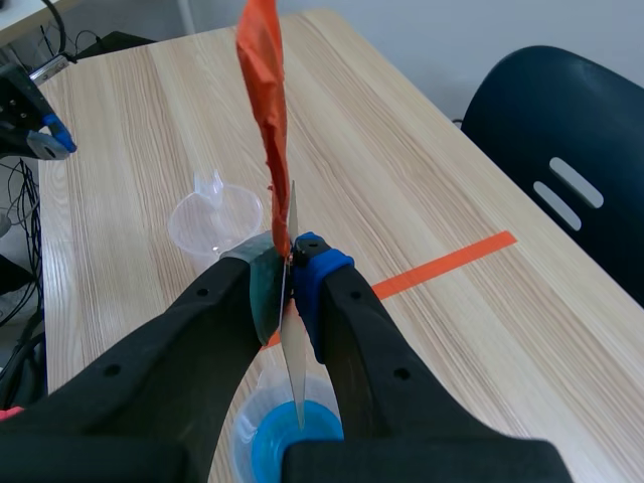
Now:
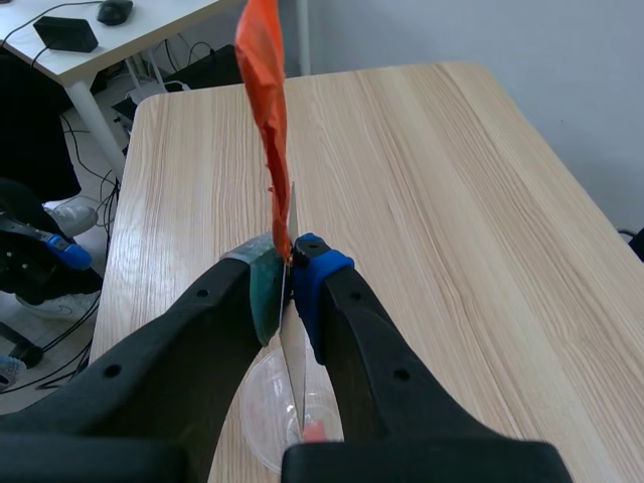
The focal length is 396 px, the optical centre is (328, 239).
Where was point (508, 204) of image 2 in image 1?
[362, 104]
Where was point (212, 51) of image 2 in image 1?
[98, 39]
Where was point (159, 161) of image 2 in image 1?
[69, 118]
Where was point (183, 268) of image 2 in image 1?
[110, 188]
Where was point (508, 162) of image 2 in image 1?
[360, 77]
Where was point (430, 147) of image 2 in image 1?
[299, 75]
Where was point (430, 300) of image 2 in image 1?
[309, 174]
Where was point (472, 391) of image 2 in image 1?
[344, 221]
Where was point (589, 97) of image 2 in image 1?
[430, 31]
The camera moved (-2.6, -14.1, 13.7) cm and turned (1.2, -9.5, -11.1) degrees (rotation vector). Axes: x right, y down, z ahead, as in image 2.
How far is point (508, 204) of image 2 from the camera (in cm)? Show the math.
Match in image 1: (362, 104)
Lens distortion: small
Without the rotation = (362, 104) rotated by (-1.2, 9.5, 11.1) degrees = (455, 124)
Disparity in y = 124 - 204 = -80 px
Pixels from centre = 124 - 239 = -115 px
Depth = (focal length * move down - pixels from centre * move ahead) / disparity = (396 * (-14.1) - (-115) * 13.7) / (-80) = (-5583.6 - (-1575.5)) / (-80) = -4008.1 / (-80) = 50.1 cm
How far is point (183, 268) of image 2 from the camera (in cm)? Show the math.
Match in image 1: (110, 188)
Lens distortion: small
Without the rotation = (110, 188) rotated by (-1.2, 9.5, 11.1) degrees = (201, 168)
Disparity in y = 168 - 268 = -100 px
Pixels from centre = 168 - 239 = -71 px
Depth = (focal length * move down - pixels from centre * move ahead) / disparity = (396 * (-14.1) - (-71) * 13.7) / (-100) = (-5583.6 - (-972.7)) / (-100) = -4610.9 / (-100) = 46.1 cm
